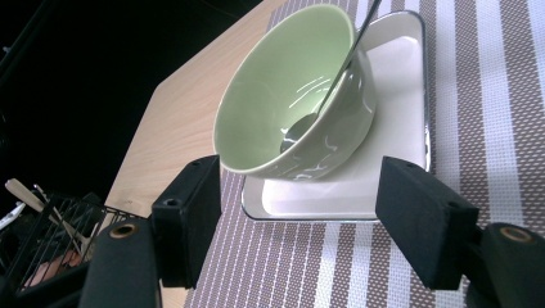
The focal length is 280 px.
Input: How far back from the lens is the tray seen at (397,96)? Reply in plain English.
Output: Roughly 18.7 cm from the viewpoint.
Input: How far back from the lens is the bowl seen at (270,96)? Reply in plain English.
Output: Roughly 23.3 cm from the viewpoint.
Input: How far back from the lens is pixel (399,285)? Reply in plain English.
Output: Roughly 14.2 cm from the viewpoint.
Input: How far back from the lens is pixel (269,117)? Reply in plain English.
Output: Roughly 23.5 cm from the viewpoint.
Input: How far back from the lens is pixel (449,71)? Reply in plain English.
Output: Roughly 17.0 cm from the viewpoint.
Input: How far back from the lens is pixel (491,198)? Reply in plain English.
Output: Roughly 12.9 cm from the viewpoint.
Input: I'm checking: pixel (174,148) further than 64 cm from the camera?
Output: no
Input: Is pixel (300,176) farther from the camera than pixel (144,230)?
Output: yes
